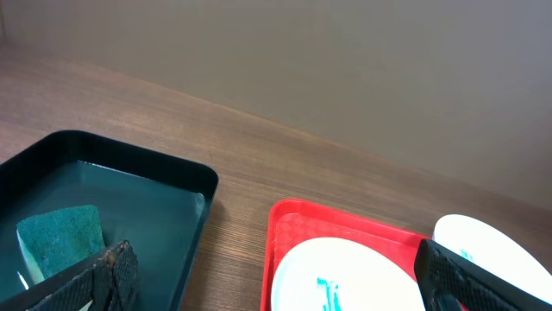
**Could you estimate the x, y, z coordinates of the sponge relative to the camera? I'd like them in millimeters, and the axes are x right, y down, z forward.**
(-167, 63, 214)

